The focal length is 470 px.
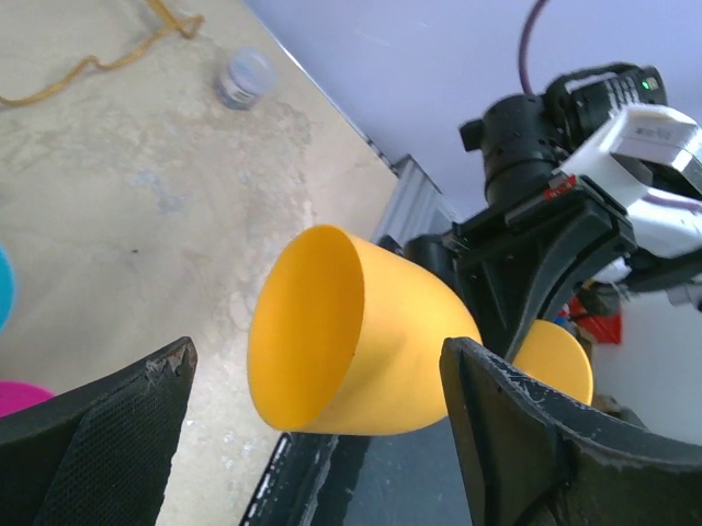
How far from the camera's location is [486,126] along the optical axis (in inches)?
14.14

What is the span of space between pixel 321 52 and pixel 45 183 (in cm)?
48.7

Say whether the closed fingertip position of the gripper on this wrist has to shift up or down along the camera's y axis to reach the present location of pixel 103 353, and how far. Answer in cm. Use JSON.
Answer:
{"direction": "down", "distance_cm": 5.5}

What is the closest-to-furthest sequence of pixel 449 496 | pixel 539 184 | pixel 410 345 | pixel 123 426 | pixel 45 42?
pixel 123 426 → pixel 410 345 → pixel 539 184 → pixel 45 42 → pixel 449 496

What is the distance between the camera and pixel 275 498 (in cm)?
48.1

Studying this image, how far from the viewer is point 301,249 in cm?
21.3

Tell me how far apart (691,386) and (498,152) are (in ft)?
8.622

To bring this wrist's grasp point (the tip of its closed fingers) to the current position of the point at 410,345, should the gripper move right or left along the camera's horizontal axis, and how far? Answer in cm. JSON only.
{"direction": "right", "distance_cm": 2.9}

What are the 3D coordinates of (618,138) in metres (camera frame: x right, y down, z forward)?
(0.144, -0.067, 0.252)

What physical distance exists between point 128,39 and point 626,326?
299.5cm

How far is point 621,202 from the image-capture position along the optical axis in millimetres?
283

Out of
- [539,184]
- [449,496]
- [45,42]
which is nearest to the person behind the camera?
[539,184]

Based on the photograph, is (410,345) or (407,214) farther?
(407,214)

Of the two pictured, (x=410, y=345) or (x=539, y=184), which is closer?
(x=410, y=345)

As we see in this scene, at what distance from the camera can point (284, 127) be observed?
673 millimetres

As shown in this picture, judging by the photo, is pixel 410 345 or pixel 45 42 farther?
pixel 45 42

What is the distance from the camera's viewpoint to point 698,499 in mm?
49

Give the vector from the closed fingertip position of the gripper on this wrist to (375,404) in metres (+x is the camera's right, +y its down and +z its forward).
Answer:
(0.016, 0.026, 0.024)

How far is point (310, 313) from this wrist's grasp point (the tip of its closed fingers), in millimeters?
56

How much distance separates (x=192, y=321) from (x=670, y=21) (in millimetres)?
674

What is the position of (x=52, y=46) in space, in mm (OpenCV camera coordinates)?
(-305, -221, 479)

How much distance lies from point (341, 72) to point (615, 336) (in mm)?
2626

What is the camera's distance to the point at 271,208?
607 mm

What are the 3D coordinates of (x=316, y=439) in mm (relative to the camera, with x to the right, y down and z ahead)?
(-40, 202, 536)

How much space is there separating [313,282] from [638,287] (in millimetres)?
498

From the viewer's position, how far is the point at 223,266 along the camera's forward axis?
1.749 ft

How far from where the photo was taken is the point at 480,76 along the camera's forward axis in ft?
2.323
